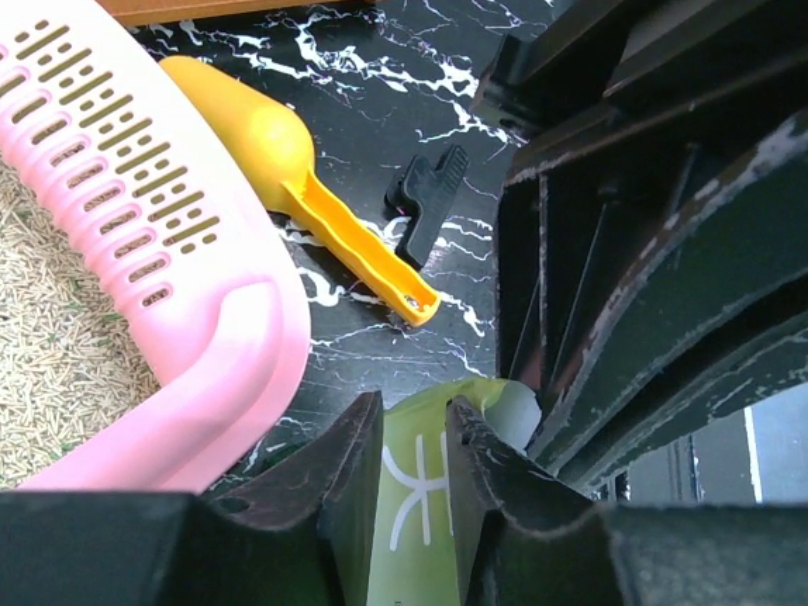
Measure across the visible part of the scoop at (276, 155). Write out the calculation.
True size ≈ 20.6 cm
Edges: (205, 64), (408, 322)
Size in pixels = √((408 - 205)² + (322 - 64)²) = 328 px
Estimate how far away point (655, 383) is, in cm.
11.0
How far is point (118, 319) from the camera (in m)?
0.291
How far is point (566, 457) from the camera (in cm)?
12.8
